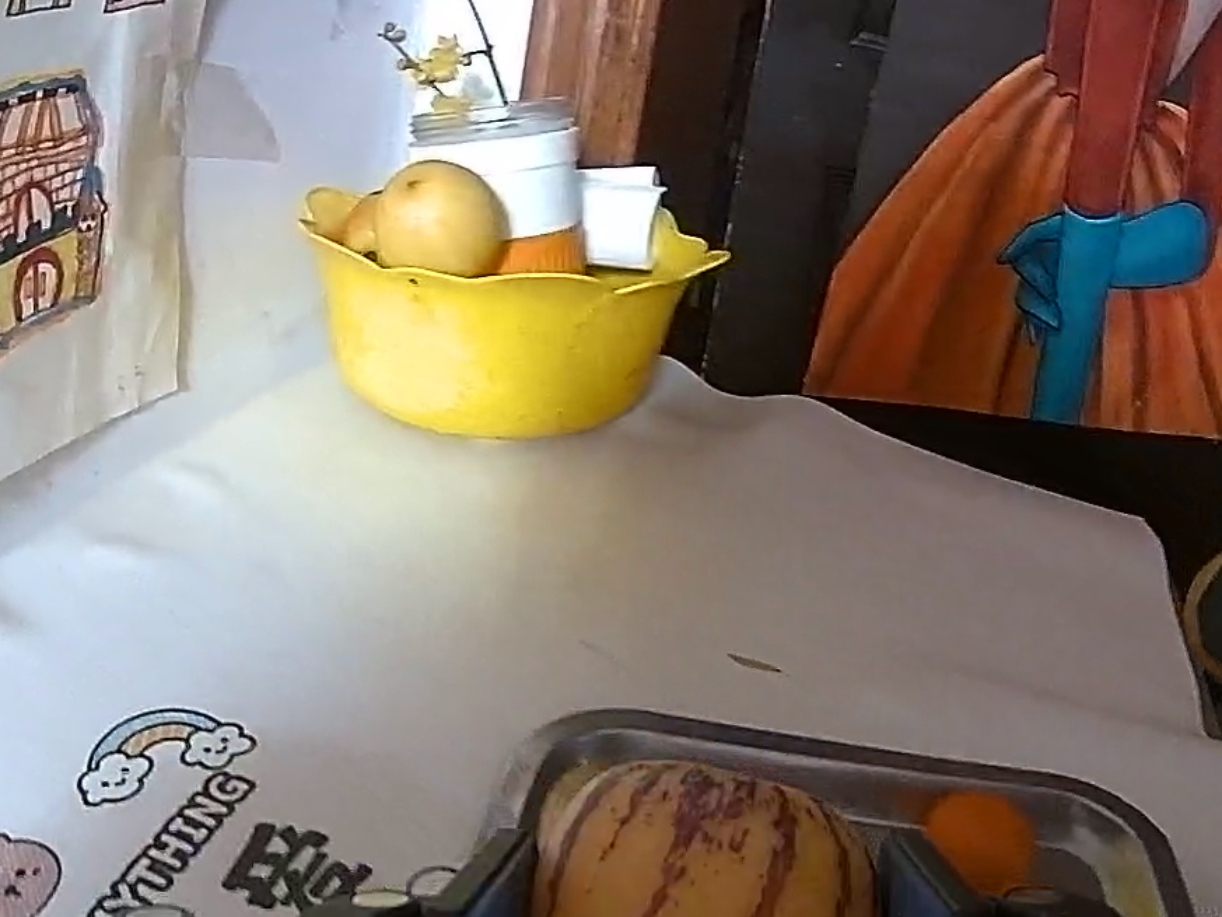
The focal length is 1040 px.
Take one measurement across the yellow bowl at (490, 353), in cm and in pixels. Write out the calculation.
Real span ≈ 16.1 cm
Edge pixels: (329, 327), (669, 323)
Apparent span = √((669 − 329)² + (327 − 323)²) = 340 px
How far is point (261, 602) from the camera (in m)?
0.350
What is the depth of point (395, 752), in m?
0.300
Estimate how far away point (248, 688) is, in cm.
31.0
